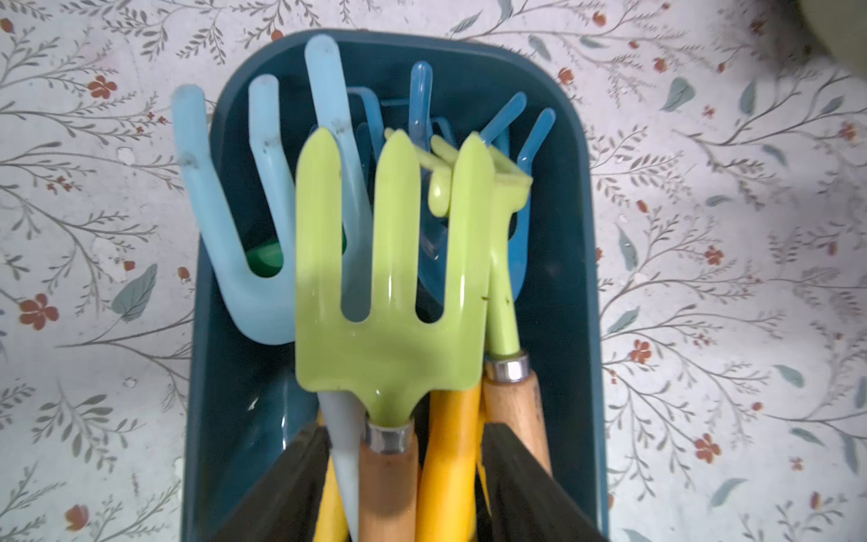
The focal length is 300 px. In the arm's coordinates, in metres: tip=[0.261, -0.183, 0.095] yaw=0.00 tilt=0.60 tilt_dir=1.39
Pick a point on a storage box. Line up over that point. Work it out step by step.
Storage box: at (562, 281)
Going straight down, the gripper lands at: (396, 378)
Offset right in the image ≈ 0.078 m
Offset up in the image ≈ 0.050 m
Image right, in the arm's axes = (cos(yaw), sin(yaw)) = (cos(0.00), sin(0.00)) = (1.000, 0.000)
Image up, in the arm's axes = (-sin(yaw), cos(yaw)) = (0.000, 1.000)
Move = offset right * image right + offset up * image up = 0.078 * (1.000, 0.000) + 0.050 * (0.000, 1.000) = (0.078, 0.050) m
Goal = tip + move = (0.261, -0.183) + (0.078, 0.050) = (0.339, -0.133) m
Length of the move = sqrt(0.078^2 + 0.050^2) = 0.093 m
Already lined up (within 0.02 m)? 0.093 >= 0.02, so no
